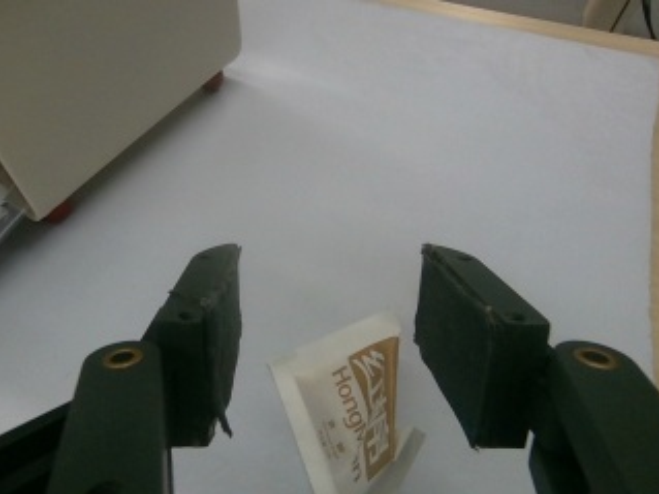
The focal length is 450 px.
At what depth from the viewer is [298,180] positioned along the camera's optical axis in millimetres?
224

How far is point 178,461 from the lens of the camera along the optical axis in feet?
0.47

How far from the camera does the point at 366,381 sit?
146mm

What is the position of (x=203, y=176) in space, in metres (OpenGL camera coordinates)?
(-0.064, 0.035, -0.222)

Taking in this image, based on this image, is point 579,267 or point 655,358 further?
point 579,267

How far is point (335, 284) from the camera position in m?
0.19

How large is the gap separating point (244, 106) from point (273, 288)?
0.411 feet

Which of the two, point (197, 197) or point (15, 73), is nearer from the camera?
point (15, 73)

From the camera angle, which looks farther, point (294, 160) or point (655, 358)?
point (294, 160)

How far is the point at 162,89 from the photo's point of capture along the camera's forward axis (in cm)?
21.2

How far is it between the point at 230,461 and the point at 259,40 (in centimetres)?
26.6

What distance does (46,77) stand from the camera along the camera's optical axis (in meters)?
0.15

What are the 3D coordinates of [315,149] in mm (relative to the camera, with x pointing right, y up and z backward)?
(-8, 52, -239)

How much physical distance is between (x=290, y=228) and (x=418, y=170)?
0.250 feet

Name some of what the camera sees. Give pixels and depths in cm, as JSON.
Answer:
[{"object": "sachet", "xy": [352, 408], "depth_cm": 14.4}, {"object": "table", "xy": [472, 133], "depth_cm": 25.6}]

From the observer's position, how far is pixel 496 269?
200mm

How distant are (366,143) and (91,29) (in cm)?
14.0

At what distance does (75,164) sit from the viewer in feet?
0.60
